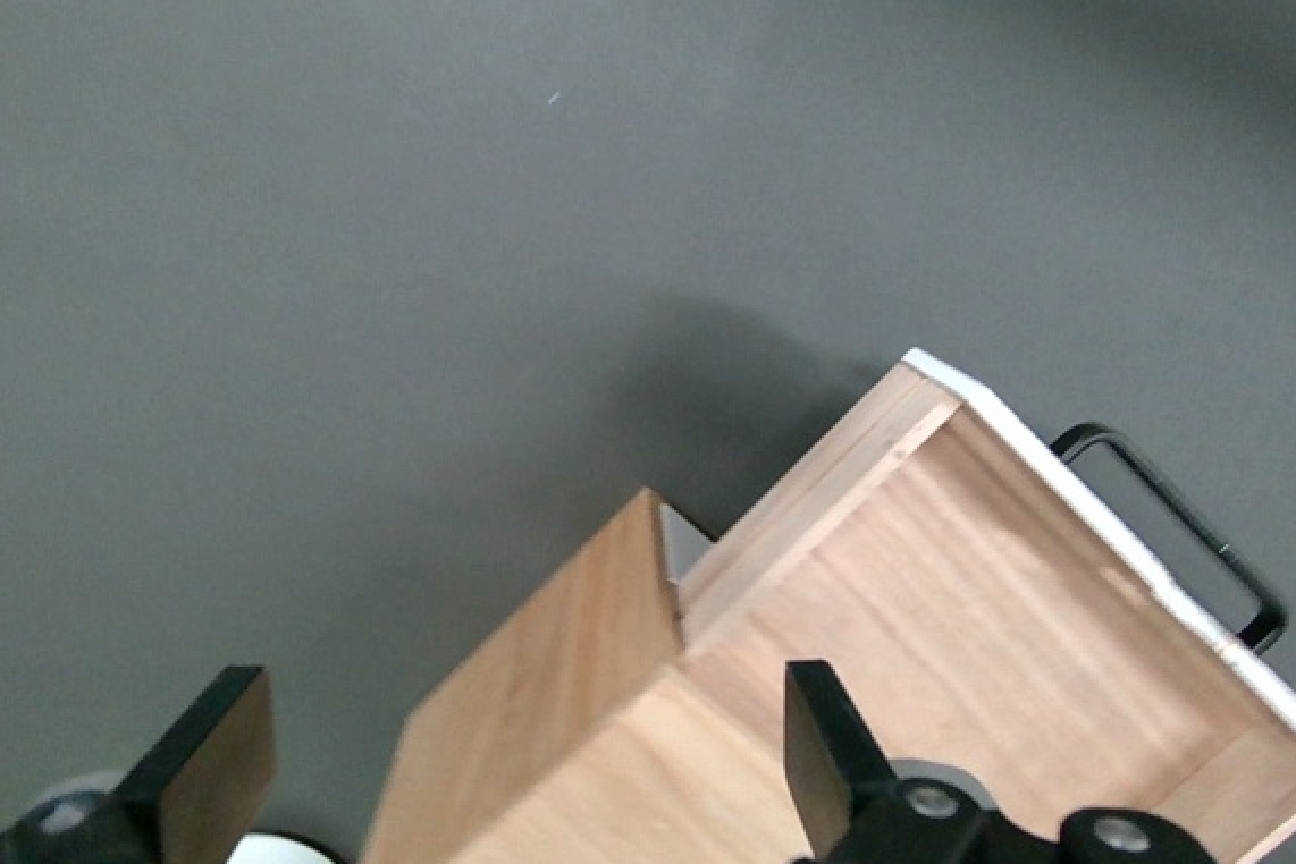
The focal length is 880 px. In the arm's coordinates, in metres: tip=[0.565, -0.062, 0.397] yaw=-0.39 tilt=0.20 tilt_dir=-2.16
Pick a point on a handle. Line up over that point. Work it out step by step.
Handle: at (1092, 436)
Going straight down, the gripper lands at: (596, 308)
Offset right in the image ≈ 0.242 m
Offset up in the image ≈ -0.037 m
Image right, in the arm's axes = (cos(yaw), sin(yaw)) = (cos(-0.39), sin(-0.39)) = (0.925, -0.380)
Image up, in the arm's axes = (-sin(yaw), cos(yaw)) = (0.380, 0.925)
Move = offset right × image right + offset up × image up = 0.242 × (0.925, -0.380) + (-0.037) × (0.380, 0.925) = (0.210, -0.126) m
New position = tip + move = (0.565, -0.062) + (0.210, -0.126) = (0.775, -0.188) m
Distance to move = √(0.210² + (-0.126)²) = 0.245 m
Already lined up (within 0.02 m)? 0.245 ≥ 0.02, so no
